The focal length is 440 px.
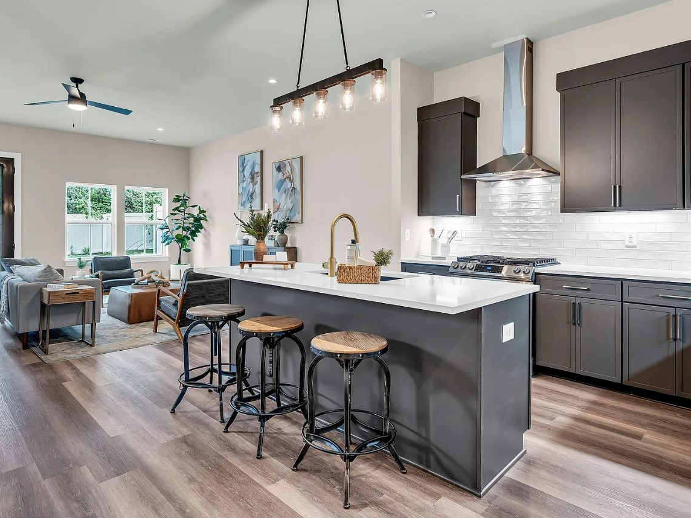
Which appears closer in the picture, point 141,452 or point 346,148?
point 141,452

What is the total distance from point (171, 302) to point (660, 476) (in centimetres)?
446

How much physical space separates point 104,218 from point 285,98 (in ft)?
22.6

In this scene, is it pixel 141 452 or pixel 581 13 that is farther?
pixel 581 13

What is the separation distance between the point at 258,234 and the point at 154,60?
2.54 meters

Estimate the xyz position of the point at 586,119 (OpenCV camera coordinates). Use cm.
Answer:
(199, -115, 362)

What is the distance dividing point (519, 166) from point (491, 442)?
2609 millimetres

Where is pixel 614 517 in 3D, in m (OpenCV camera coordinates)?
(1.13, 1.09, 1.85)

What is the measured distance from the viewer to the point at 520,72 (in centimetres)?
408

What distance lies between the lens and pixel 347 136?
232 inches

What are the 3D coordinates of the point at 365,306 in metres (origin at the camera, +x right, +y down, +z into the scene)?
(0.11, 0.27, 2.48)

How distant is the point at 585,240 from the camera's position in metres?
3.89

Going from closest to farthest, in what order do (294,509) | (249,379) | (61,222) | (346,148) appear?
(294,509) → (249,379) → (346,148) → (61,222)

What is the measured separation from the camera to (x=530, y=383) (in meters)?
2.43

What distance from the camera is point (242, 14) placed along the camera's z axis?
3623 millimetres

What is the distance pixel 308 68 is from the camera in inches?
188

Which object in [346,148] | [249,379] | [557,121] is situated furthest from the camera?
[346,148]

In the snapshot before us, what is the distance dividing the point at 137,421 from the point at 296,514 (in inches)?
57.1

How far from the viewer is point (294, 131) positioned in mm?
6814

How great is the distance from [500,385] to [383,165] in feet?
12.3

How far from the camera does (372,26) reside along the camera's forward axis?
380 centimetres

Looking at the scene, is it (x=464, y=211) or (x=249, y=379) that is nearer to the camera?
(x=249, y=379)

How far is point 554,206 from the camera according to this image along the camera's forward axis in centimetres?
407
